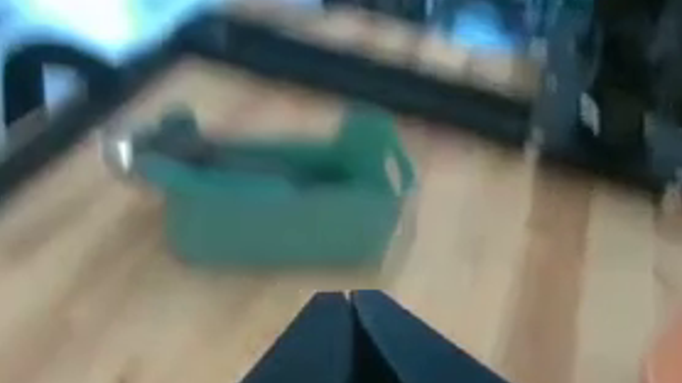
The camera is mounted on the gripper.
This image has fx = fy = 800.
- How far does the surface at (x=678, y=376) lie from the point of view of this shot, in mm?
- 386 mm
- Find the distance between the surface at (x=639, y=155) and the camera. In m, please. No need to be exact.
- 0.62 m
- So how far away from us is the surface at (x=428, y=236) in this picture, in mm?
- 533 mm
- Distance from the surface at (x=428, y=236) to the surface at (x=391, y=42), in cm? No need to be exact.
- 30 cm
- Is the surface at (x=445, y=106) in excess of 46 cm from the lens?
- Yes
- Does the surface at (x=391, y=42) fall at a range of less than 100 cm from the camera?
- Yes
